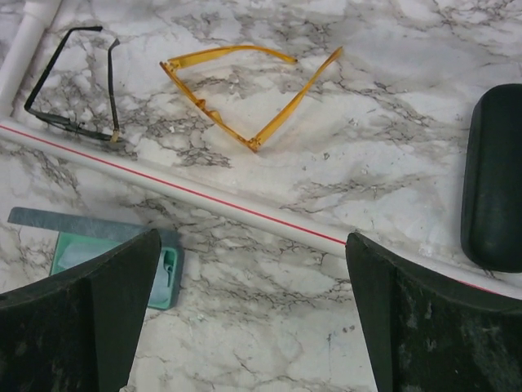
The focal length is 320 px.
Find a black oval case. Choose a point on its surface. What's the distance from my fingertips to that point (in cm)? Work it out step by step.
Where the fingertips would meet: at (250, 240), depth ~ 14.9 cm
Black oval case: at (493, 175), depth ~ 26.2 cm
Ahead = object depth - fingertip depth = 26.2 - 14.9 = 11.3 cm
Right of the fingertips ~ 19.7 cm
Down from the fingertips ~ -3.9 cm
Distance = sqrt(ahead**2 + right**2 + down**2) = sqrt(11.3**2 + 19.7**2 + (-3.9)**2) = 23.0 cm
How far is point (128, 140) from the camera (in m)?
0.394
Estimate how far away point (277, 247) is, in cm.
32.7
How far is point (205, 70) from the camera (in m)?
0.384
